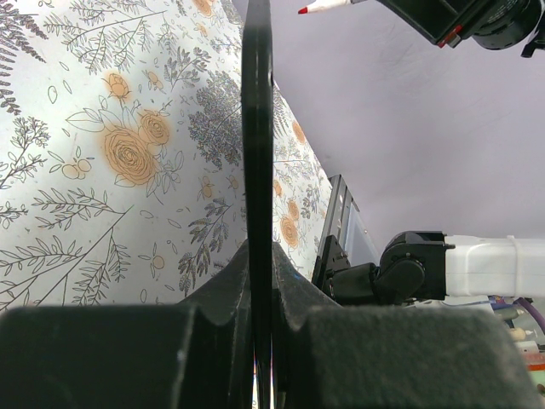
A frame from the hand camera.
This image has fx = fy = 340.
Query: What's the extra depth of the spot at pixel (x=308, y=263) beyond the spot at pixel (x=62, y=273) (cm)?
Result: 25.2
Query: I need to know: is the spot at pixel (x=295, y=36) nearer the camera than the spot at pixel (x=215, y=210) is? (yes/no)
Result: no
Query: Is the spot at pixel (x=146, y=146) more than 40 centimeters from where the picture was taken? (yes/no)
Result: no
